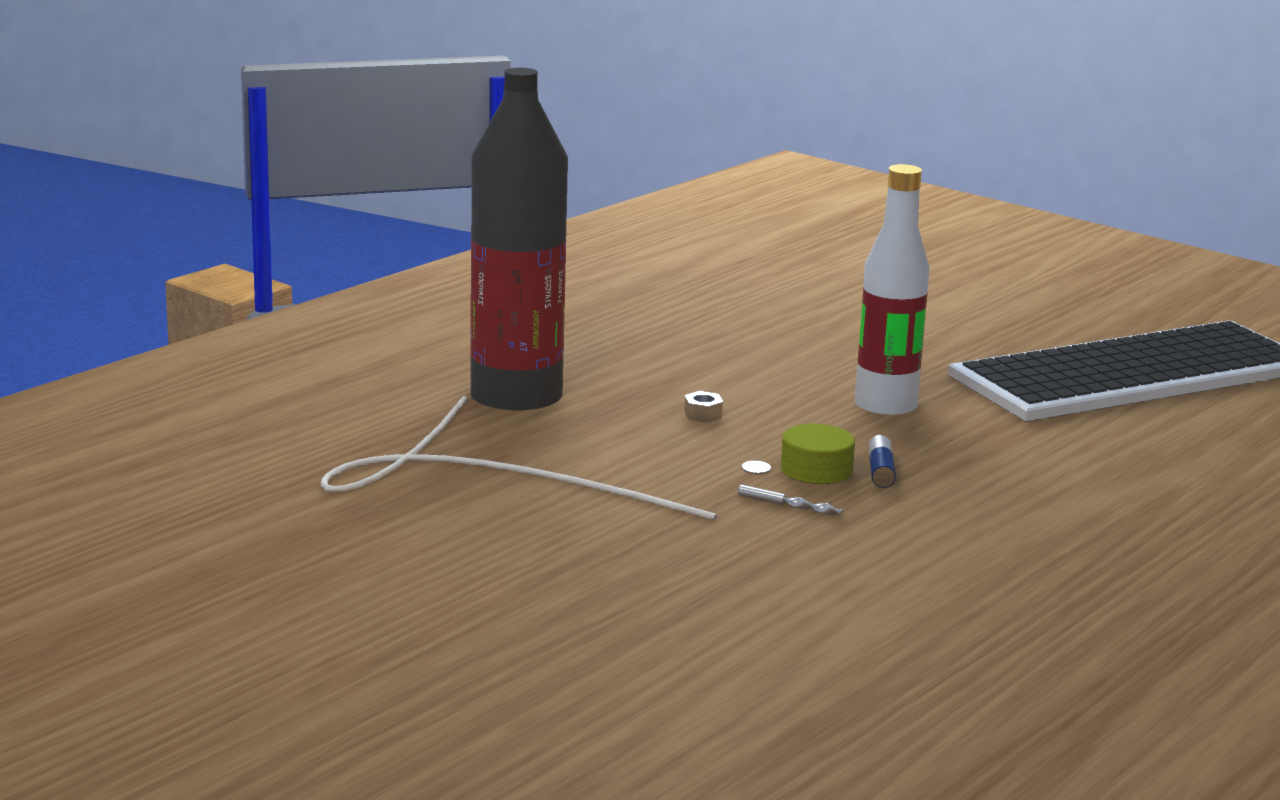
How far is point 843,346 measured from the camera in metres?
2.20

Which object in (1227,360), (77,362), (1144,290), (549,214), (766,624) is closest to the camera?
(766,624)

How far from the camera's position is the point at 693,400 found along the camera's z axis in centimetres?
200.0

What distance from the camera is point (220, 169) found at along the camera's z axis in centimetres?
564.9

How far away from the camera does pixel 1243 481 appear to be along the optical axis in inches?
75.27

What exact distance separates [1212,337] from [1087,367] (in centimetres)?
17.9

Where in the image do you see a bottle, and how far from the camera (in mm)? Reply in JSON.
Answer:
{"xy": [518, 253], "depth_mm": 1951}

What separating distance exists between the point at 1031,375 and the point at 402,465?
631mm

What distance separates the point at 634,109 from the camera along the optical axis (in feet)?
16.53

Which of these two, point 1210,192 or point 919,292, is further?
point 1210,192

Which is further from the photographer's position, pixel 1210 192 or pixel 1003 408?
pixel 1210 192

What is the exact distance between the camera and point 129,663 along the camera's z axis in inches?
60.55

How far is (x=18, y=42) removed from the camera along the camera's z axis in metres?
5.82

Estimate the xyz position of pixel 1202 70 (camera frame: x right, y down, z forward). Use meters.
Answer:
(1.155, -0.676, 4.416)

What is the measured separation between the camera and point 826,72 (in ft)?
15.72

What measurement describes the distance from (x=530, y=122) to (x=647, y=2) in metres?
3.08

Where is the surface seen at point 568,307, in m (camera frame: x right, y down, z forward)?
(-0.076, -0.098, 2.281)

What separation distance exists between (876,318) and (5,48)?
14.434 ft
